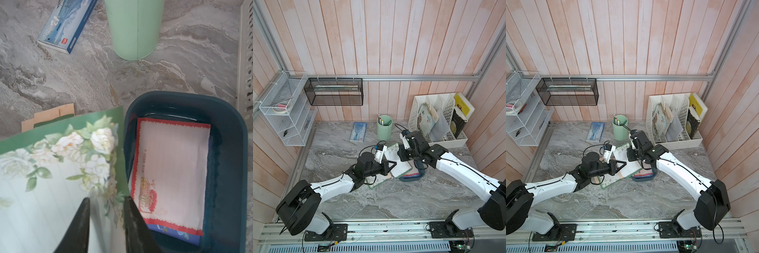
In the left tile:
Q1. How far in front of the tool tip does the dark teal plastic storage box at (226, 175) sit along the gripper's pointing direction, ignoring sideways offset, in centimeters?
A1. Approx. 9.3 centimeters.

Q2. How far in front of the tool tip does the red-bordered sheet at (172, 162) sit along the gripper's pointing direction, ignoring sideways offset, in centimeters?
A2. Approx. 14.1 centimeters.

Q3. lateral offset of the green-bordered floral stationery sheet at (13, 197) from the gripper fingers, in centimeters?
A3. 6.6 centimeters left, approximately.

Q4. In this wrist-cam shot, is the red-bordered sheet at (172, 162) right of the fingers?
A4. Yes.

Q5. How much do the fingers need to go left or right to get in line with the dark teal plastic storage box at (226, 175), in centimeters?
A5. I'd say 17.2 centimeters right.

